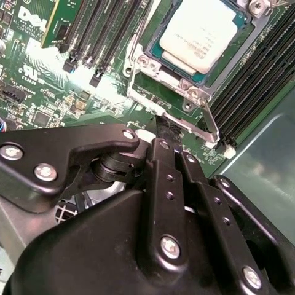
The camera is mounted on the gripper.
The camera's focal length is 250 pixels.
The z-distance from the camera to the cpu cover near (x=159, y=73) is 18.3 centimetres.
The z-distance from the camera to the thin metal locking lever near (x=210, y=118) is 19.5 centimetres.
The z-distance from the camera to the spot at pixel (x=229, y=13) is 16.1 centimetres.
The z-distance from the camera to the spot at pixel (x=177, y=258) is 6.1 centimetres.
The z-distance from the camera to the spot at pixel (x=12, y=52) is 17.7 centimetres.
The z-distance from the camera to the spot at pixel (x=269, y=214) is 16.6 centimetres.
